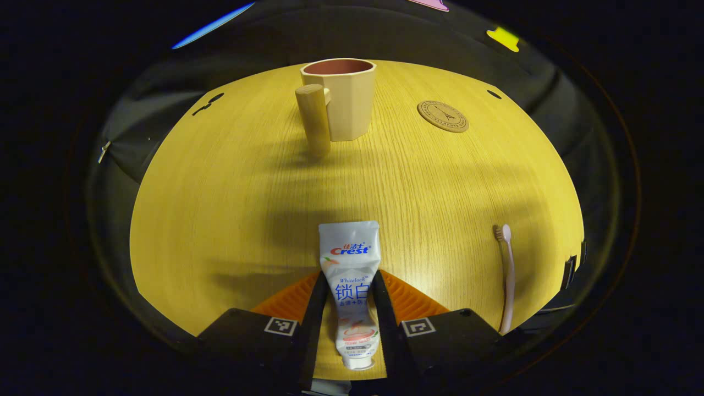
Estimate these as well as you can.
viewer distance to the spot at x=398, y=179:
19 cm
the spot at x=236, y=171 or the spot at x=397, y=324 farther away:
the spot at x=236, y=171
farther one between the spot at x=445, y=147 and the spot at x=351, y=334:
the spot at x=445, y=147
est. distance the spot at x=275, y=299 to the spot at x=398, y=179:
17 cm
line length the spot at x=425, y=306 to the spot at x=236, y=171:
25 cm
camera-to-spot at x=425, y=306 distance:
8 cm
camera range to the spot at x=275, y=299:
8 cm
